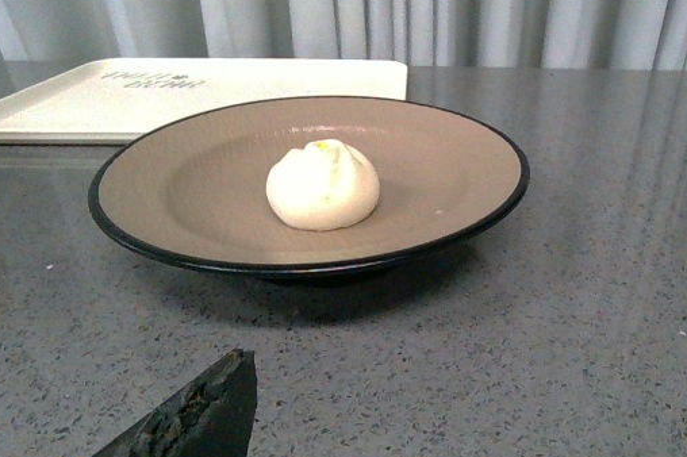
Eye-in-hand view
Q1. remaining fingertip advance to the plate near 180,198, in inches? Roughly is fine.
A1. Around 7 inches

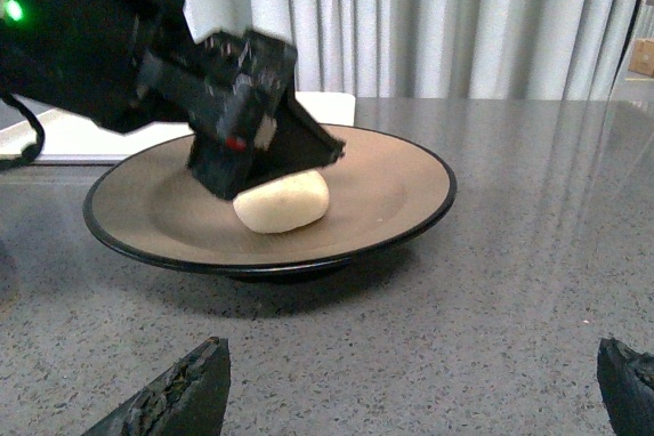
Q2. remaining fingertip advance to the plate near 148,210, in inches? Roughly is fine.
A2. Around 7 inches

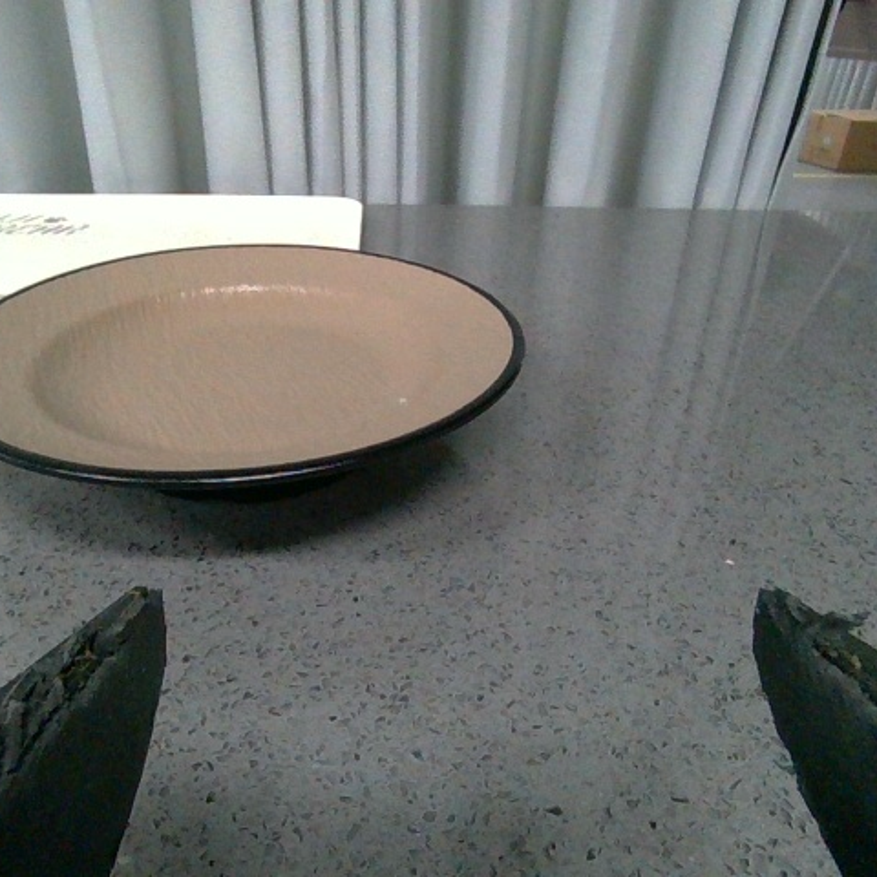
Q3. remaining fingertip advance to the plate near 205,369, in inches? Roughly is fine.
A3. Around 9 inches

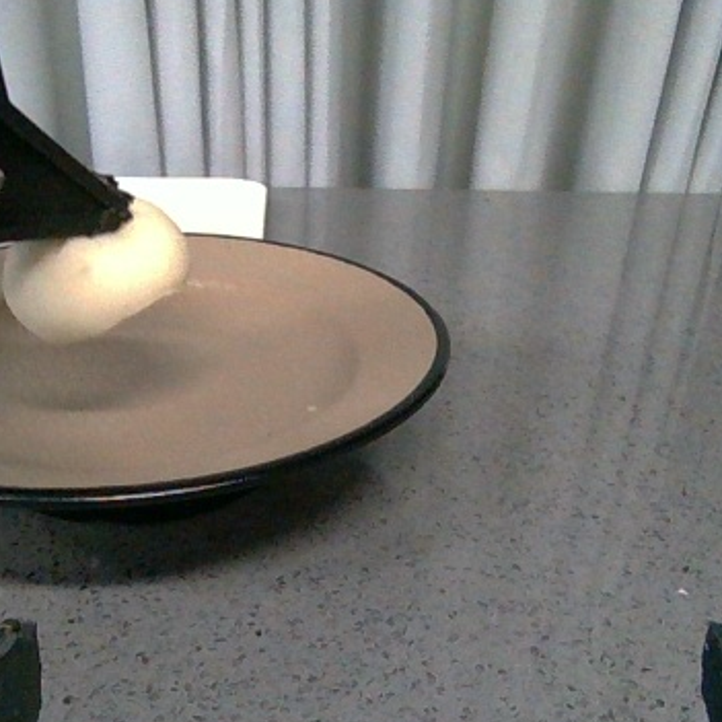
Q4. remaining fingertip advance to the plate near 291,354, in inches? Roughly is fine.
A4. Around 9 inches

